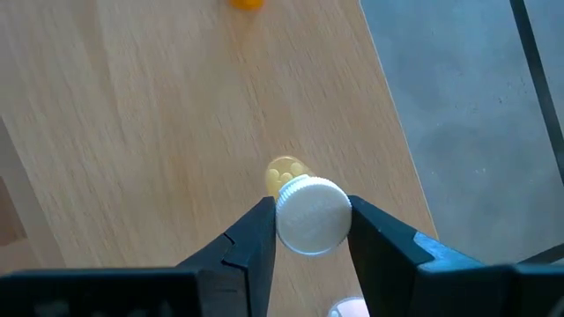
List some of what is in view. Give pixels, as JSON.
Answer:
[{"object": "yellow bottle", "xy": [284, 174]}]

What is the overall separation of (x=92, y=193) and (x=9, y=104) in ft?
0.19

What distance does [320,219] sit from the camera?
0.312ft

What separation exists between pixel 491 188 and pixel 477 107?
37.9 cm

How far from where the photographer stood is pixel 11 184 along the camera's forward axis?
23.4 cm

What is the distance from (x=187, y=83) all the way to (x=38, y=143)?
3.07 inches

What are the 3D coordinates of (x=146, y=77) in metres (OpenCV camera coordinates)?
(-0.072, -0.042, 0.145)

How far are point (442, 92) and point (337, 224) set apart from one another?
137.5cm

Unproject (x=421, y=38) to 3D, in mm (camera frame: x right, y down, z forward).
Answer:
(584, -526, 1235)

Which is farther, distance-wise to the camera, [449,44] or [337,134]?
[449,44]

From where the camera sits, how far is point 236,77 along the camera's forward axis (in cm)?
15.2

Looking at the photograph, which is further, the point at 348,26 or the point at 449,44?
the point at 449,44

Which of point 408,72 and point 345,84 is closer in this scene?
point 345,84

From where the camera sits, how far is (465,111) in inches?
50.17

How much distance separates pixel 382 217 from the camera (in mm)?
85

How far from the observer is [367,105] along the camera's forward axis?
0.16 m

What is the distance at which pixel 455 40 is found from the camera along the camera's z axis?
126.0cm

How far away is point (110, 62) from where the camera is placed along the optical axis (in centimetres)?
14.2
